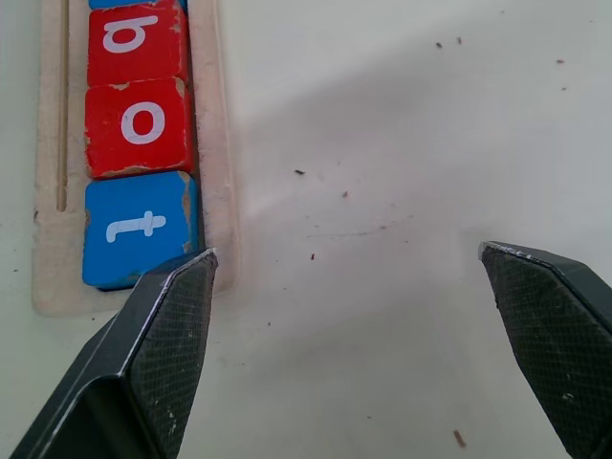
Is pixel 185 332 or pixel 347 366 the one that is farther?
pixel 347 366

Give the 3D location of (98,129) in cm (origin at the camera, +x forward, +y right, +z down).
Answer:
(11.6, -6.3, -3.1)

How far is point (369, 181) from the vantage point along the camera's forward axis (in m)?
0.121

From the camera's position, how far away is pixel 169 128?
0.117m

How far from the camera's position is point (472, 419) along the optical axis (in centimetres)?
9.9

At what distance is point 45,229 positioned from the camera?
0.117 metres

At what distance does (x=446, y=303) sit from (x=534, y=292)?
0.112 feet

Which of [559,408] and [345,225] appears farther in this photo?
[345,225]

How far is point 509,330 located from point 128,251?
0.101 metres

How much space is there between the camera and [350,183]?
0.121 m

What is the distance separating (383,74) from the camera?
12.9 centimetres

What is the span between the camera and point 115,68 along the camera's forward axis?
4.82 inches

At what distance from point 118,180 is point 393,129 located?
3.47 inches

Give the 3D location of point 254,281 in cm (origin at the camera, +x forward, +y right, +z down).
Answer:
(11.5, -1.4, 1.6)

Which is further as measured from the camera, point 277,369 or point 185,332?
point 277,369

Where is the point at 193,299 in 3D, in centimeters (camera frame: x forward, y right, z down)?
(8.2, -2.4, 1.6)

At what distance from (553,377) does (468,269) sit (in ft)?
0.144

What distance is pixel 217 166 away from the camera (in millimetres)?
121

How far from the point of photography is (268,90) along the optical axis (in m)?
0.127

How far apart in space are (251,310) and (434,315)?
54mm

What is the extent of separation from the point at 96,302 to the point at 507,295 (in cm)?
11.3
